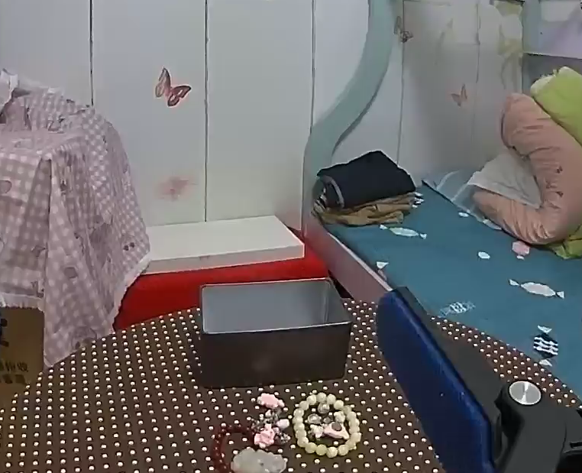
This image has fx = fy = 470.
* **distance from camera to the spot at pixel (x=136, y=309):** 1390 mm.
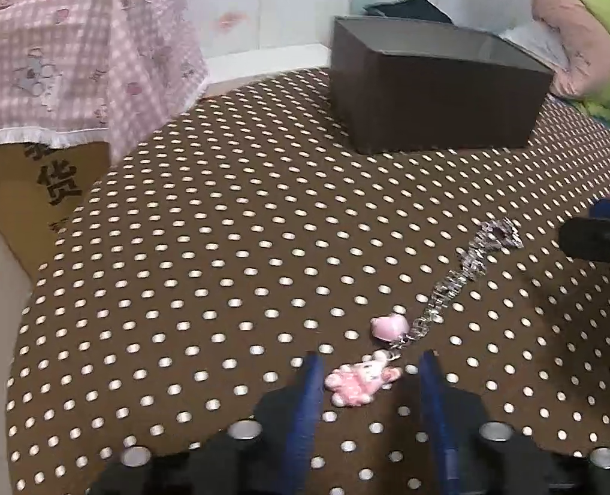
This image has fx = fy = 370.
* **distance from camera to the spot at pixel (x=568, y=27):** 978 mm.
